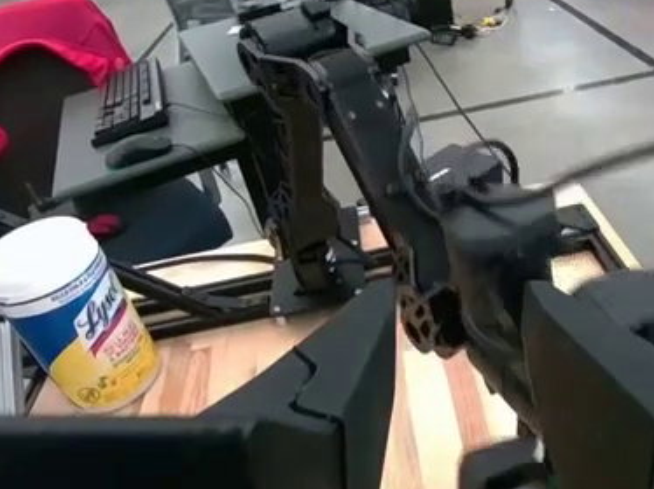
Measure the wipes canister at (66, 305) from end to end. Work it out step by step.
True size ~ 22.6 cm
Opposite edges: (16, 230), (130, 401)
Size in the image = sqrt((130 - 16)**2 + (401 - 230)**2) = 206 px
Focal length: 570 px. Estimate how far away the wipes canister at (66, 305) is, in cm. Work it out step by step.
Depth = focal length * true size / size in the image = 570 * 22.6 / 206 = 62.5 cm
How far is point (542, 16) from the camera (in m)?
4.153
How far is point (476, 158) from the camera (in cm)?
37.3
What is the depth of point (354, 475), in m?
0.069
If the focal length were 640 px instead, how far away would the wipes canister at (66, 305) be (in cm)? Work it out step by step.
Depth = focal length * true size / size in the image = 640 * 22.6 / 206 = 70.2 cm
